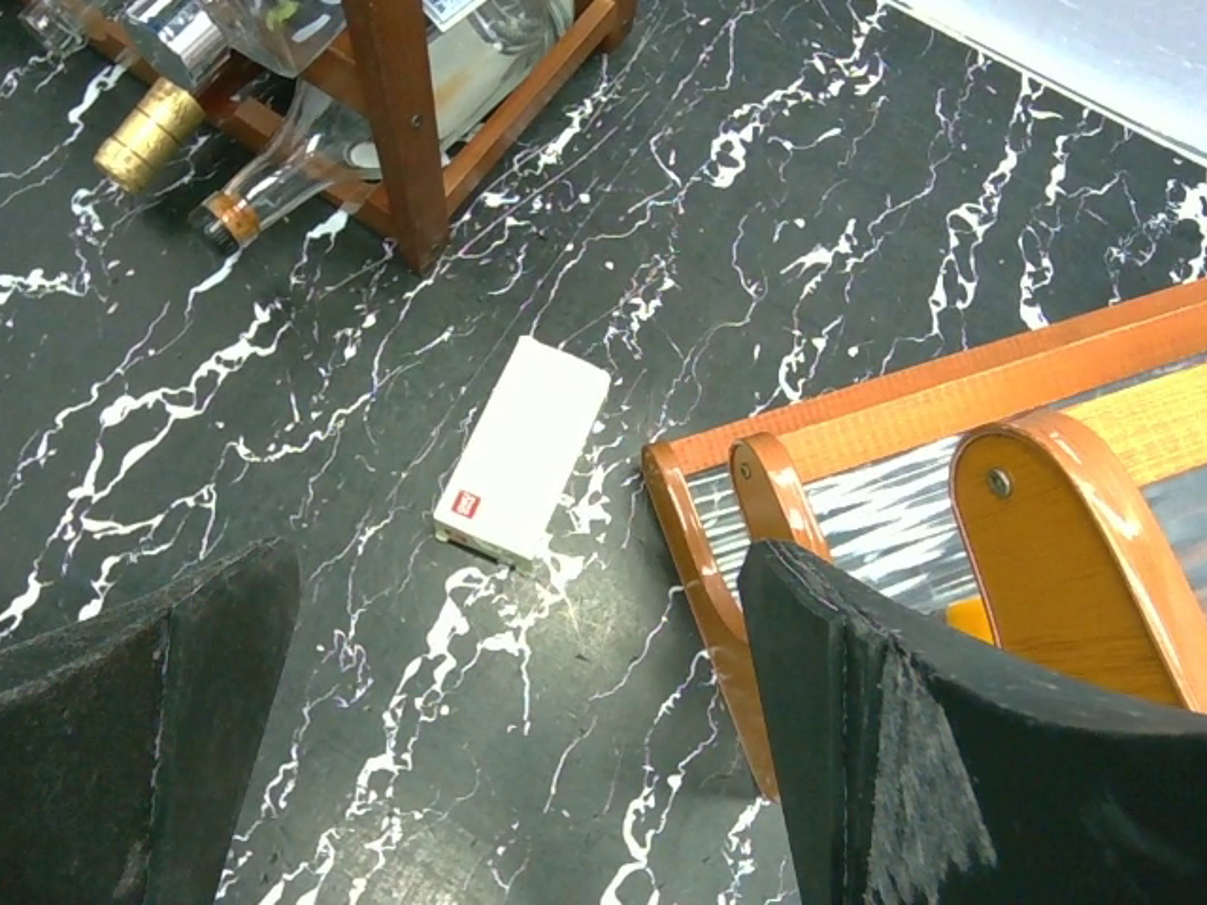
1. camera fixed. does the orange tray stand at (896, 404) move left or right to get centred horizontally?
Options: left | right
left
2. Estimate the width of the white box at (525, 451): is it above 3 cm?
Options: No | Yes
Yes
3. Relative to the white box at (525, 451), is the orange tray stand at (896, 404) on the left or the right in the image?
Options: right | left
right
